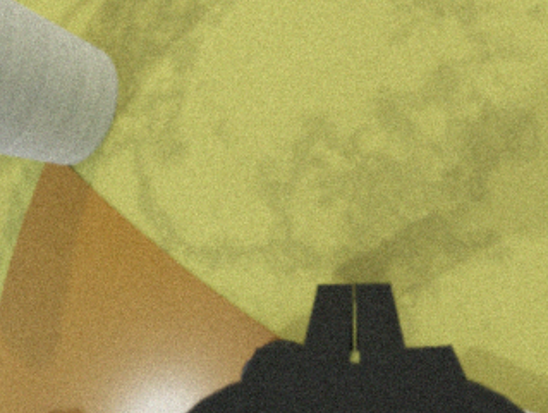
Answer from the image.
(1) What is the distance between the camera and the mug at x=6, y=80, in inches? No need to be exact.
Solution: 5 inches.
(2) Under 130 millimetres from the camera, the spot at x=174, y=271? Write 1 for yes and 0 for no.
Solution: 0
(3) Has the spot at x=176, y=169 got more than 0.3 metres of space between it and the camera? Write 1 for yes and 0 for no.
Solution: 0
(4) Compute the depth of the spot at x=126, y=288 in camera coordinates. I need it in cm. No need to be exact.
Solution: 19 centimetres.
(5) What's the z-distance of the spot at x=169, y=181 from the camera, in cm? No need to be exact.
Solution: 19 centimetres.
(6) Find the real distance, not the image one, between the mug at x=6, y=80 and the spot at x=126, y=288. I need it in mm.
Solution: 111 millimetres.
